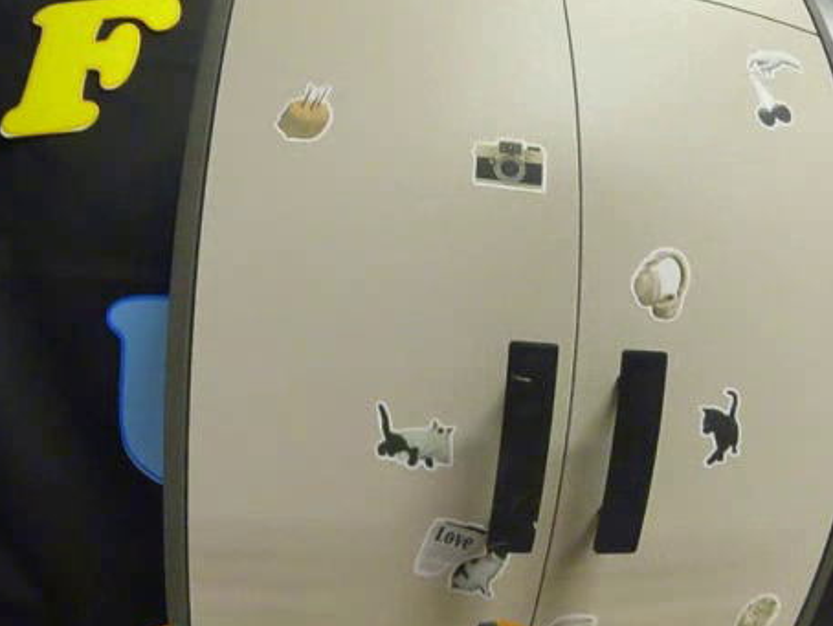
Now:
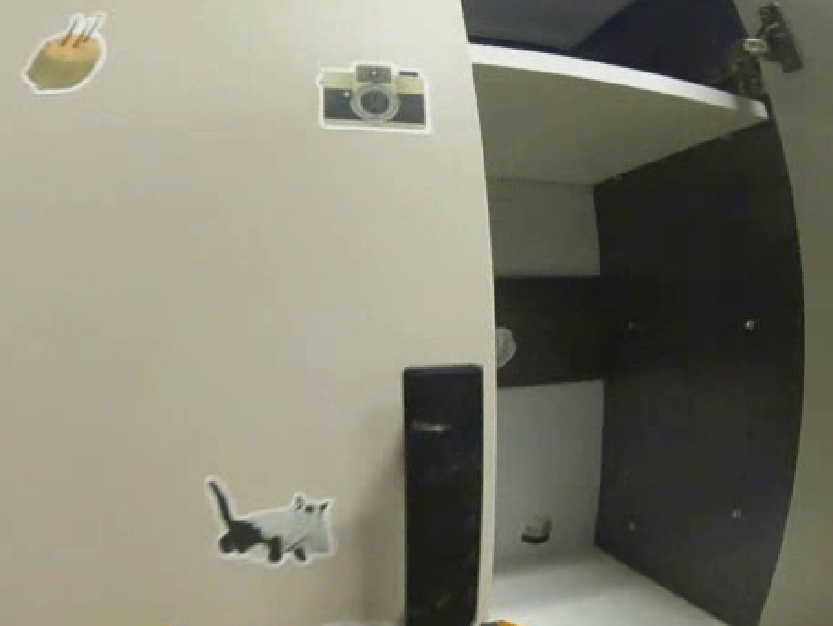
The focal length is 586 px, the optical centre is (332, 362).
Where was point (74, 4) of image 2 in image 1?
[307, 74]
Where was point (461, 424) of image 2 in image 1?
[541, 381]
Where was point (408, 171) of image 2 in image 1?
[527, 219]
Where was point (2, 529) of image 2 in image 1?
[226, 429]
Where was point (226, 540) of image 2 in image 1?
[382, 446]
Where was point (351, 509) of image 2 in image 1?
[466, 435]
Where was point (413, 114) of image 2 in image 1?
[534, 178]
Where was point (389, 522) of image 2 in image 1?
[489, 448]
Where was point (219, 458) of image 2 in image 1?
[386, 392]
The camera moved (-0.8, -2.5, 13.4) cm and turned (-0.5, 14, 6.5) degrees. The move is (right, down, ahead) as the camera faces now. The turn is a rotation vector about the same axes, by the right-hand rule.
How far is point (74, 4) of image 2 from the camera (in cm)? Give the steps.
In image 1: (307, 74)
Lens distortion: too large to triangulate
Depth ≈ 21.5 cm
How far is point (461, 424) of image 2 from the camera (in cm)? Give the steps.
In image 1: (541, 381)
Lens distortion: too large to triangulate
Depth ≈ 20.8 cm
